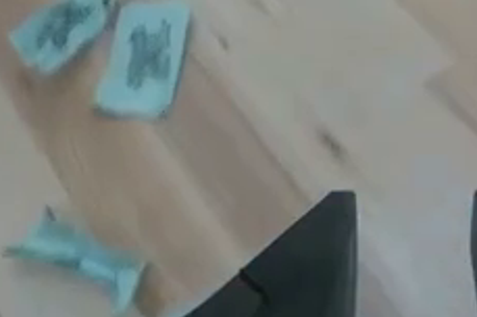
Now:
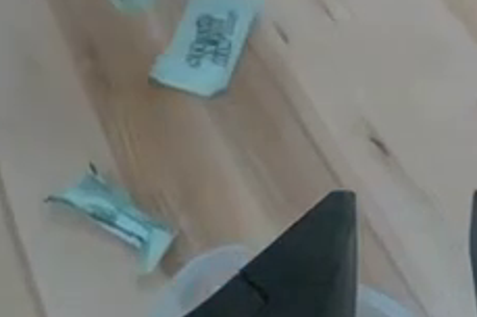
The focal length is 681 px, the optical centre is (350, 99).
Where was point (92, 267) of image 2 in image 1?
[67, 314]
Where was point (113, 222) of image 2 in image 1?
[79, 267]
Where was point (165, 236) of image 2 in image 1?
[133, 274]
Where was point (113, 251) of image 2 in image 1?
[84, 295]
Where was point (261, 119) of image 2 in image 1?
[211, 135]
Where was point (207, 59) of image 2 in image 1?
[148, 78]
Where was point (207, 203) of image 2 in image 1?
[170, 230]
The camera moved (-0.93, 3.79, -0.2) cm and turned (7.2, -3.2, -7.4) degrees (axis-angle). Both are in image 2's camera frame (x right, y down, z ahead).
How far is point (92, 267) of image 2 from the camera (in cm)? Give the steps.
Match in image 1: (67, 314)
Lens distortion: small
Without the rotation = (67, 314) rotated by (-7.2, 3.2, 7.4) degrees = (68, 368)
Parallax in y = 368 - 267 = 101 px
Pixels from centre = 368 - 99 = 269 px
Depth = (focal length * move down - pixels from centre * move ahead) / parallax = (681 * 3.79 - 269 * (-0.2)) / 101 = (2580.99 - (-53.8)) / 101 = 2634.79 / 101 = 26.1 cm
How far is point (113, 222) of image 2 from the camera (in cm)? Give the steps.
Match in image 1: (79, 267)
Lens distortion: small
Without the rotation = (79, 267) rotated by (-7.2, 3.2, 7.4) degrees = (88, 321)
Parallax in y = 321 - 222 = 99 px
Pixels from centre = 321 - 99 = 222 px
Depth = (focal length * move down - pixels from centre * move ahead) / parallax = (681 * 3.79 - 222 * (-0.2)) / 99 = (2580.99 - (-44.4)) / 99 = 2625.39 / 99 = 26.5 cm
